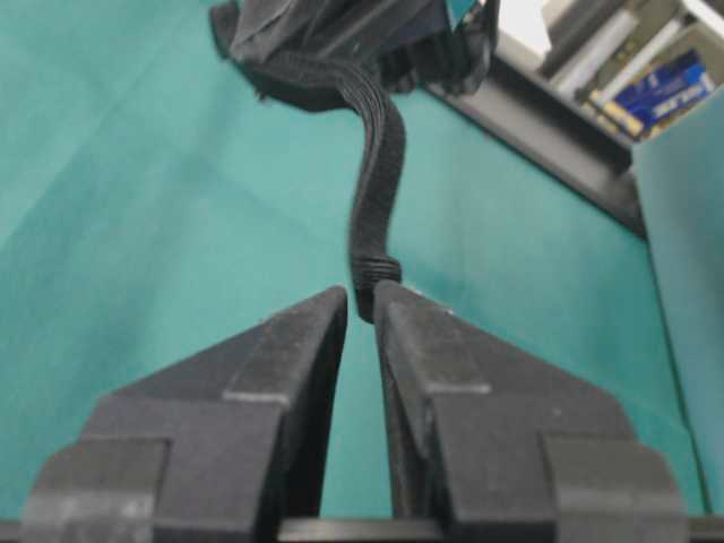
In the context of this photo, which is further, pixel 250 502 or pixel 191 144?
pixel 191 144

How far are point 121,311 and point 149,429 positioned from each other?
267 mm

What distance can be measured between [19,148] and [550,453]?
1.128 ft

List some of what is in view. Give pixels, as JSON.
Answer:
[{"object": "Velcro", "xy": [379, 192]}]

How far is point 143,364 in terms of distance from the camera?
0.100 metres

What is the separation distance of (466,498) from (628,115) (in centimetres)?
311.5

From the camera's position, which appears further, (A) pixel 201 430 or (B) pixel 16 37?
(B) pixel 16 37

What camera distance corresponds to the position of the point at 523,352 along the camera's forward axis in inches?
4.35

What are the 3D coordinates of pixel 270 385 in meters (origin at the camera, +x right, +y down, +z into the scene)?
(-0.011, 0.014, 0.096)

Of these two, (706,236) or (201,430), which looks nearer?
(201,430)

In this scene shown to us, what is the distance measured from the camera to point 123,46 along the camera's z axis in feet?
1.485

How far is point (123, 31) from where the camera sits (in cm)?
46.2

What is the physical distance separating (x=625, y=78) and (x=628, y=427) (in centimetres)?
281.5

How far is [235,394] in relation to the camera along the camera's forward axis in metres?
0.091

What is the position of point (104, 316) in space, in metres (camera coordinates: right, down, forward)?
(-0.112, 0.016, 0.327)

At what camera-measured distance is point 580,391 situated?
9.1 centimetres

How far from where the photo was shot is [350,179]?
50.6cm

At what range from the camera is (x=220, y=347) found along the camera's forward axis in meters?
0.113
